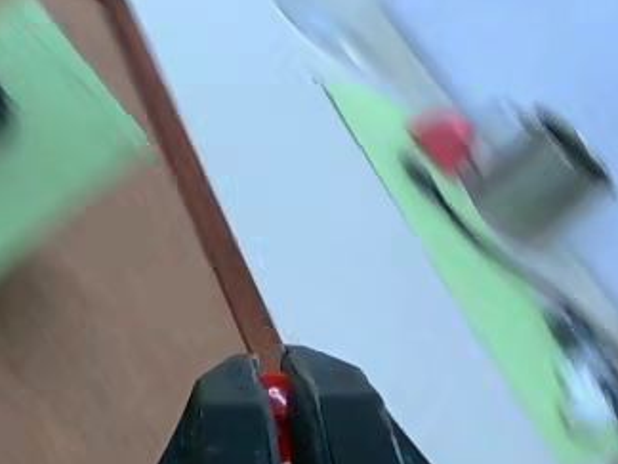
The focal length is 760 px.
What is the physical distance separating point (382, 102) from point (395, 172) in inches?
4.11

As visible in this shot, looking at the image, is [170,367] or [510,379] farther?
[510,379]

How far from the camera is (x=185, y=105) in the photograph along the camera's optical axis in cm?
38.8

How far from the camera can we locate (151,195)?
301mm

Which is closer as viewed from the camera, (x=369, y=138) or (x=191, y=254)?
(x=191, y=254)

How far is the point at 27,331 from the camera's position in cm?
21.3

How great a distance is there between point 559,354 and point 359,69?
27.8 centimetres

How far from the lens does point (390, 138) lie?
571mm

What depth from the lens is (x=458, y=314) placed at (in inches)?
17.55

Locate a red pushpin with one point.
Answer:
(273, 392)

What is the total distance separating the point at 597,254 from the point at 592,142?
3.70 inches

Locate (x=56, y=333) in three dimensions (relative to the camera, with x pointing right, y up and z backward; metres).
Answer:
(-0.077, -0.031, -0.220)

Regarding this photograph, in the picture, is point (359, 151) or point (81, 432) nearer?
point (81, 432)

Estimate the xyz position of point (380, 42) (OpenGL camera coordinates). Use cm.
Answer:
(6.4, 17.5, -73.2)

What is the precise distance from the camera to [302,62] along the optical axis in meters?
0.561

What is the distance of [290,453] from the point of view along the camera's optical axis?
81 mm

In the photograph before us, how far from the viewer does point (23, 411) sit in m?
0.194

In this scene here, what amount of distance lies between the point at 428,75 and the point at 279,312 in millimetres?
499
